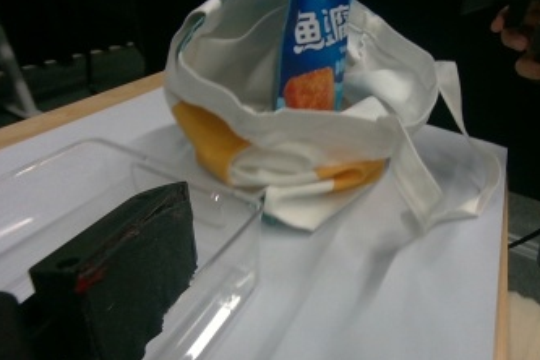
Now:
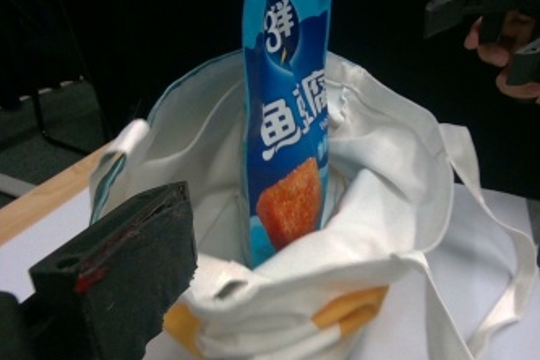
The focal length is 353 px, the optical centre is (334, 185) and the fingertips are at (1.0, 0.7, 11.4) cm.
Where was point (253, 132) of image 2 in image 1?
[289, 29]
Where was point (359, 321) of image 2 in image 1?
[349, 183]
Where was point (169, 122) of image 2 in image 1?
[230, 16]
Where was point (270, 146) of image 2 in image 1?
[300, 44]
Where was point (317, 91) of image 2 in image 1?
[340, 22]
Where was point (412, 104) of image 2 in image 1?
[417, 48]
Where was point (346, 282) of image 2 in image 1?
[342, 149]
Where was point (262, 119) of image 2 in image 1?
[297, 22]
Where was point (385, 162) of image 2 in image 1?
[388, 91]
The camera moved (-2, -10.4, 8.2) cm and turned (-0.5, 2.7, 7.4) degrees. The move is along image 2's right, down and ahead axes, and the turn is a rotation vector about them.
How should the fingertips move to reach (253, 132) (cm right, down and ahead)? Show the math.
Match in image 1: (289, 29)
Lens distortion: small
Without the rotation = (289, 29) rotated by (0.5, -2.7, -7.4) degrees = (252, 32)
Shift in y = 32 - 132 = -100 px
Pixels from centre = 32 - 185 = -153 px
Depth = (focal length × move down - pixels from centre × move ahead) / shift = (353 × (-10.4) - (-153) × 8.2) / (-100) = (-3671.2 - (-1254.6)) / (-100) = -2416.6 / (-100) = 24.2 cm
Right of the camera = (x - centre x) × depth / focal length = (253 - 334) × 24.2 / 353 = -5.6 cm
Down from the camera = (y - centre y) × depth / focal length = (132 - 185) × 24.2 / 353 = -3.6 cm
From the fingertips = (right, down, depth) - fingertips = (-5.6, -3.6, 24.2) - (1.0, 0.7, 11.4) = (-6.6, -4.3, 12.8) cm
Would closing now pinch that exact spot? no
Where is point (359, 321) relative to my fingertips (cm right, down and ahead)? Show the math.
Match in image 1: (349, 183)
Lens distortion: small
Without the rotation = (349, 183) rotated by (0.5, -2.7, -7.4) degrees = (332, 179)
Shift in y = 179 - 321 = -142 px
Pixels from centre = 179 - 185 = -6 px
Depth = (focal length × move down - pixels from centre × move ahead) / shift = (353 × (-10.4) - (-6) × 8.2) / (-142) = (-3671.2 - (-49.2)) / (-142) = -3622 / (-142) = 25.5 cm
Right of the camera = (x - centre x) × depth / focal length = (359 - 334) × 25.5 / 353 = 1.8 cm
Down from the camera = (y - centre y) × depth / focal length = (321 - 185) × 25.5 / 353 = 9.8 cm
From the fingertips = (right, down, depth) - fingertips = (1.8, 9.8, 25.5) - (1.0, 0.7, 11.4) = (0.8, 9.1, 14.1) cm
Would closing now pinch that exact spot? no
